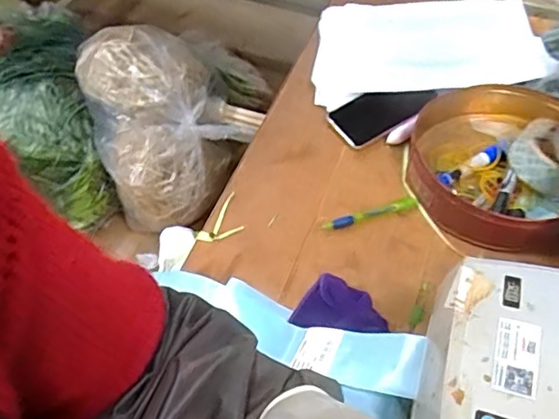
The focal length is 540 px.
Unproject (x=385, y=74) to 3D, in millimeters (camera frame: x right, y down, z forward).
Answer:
(189, -242, 971)

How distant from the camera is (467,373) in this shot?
0.430 meters

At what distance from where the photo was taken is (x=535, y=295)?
472 millimetres

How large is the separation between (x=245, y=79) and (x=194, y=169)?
1.970ft

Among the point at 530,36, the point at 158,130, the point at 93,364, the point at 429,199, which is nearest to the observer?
the point at 93,364

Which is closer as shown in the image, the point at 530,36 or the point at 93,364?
the point at 93,364

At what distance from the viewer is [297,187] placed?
764mm

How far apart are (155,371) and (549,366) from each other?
1.013 feet

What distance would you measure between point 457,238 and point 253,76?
1602mm

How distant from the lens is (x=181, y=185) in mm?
1608

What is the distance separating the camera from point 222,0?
2597mm

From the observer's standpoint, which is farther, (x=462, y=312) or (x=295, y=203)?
(x=295, y=203)

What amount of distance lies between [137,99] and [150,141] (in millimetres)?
126

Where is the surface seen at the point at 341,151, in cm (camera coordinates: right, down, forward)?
(9.3, -8.7, 81.9)

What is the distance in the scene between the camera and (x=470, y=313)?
1.528 feet

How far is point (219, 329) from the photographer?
0.314m

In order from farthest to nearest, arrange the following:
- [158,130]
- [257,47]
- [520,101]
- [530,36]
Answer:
[257,47] → [158,130] → [530,36] → [520,101]

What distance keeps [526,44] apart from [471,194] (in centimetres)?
37.5

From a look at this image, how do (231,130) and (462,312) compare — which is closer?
(462,312)

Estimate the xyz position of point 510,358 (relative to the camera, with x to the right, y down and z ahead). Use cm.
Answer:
(18.4, 11.9, 43.1)

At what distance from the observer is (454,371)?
17.06 inches

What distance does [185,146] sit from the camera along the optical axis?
61.04 inches

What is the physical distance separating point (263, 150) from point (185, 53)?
0.892 metres
